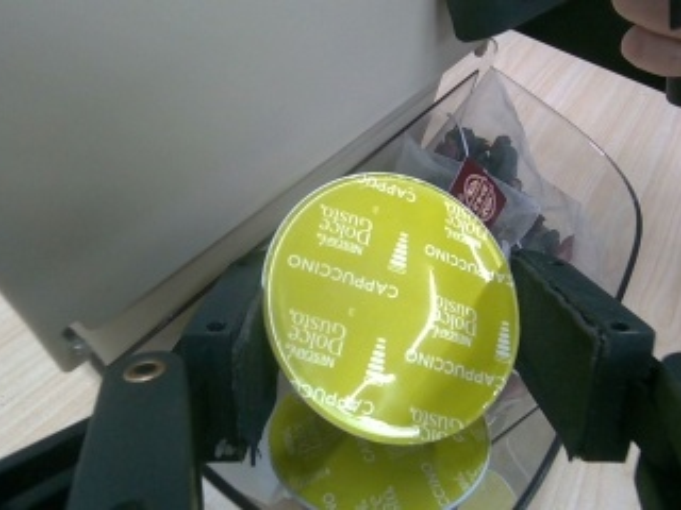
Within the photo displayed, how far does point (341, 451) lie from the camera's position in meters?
0.099

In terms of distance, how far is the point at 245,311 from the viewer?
0.246 ft

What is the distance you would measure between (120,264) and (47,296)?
0.039 feet

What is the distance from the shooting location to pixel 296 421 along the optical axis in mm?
90

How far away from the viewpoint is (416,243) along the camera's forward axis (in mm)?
86

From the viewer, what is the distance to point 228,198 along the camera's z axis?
0.287 ft

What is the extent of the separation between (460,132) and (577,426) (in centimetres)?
11.5

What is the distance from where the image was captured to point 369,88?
0.118m

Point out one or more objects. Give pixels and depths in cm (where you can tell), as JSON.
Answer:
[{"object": "clear tub", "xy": [596, 177]}, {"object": "capsule", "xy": [390, 307], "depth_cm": 8.2}, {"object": "sachet", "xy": [484, 185], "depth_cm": 14.6}]

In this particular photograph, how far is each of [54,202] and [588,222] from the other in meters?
0.156

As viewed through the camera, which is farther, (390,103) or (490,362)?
(390,103)

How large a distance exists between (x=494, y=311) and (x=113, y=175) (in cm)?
6.9

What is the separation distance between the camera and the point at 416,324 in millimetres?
82

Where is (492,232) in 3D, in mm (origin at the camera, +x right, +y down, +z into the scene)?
(49, -7, 147)

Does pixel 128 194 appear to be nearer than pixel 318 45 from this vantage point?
Yes

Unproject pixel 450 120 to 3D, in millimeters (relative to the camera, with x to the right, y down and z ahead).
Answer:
(40, -49, 166)

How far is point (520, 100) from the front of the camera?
16.5 cm
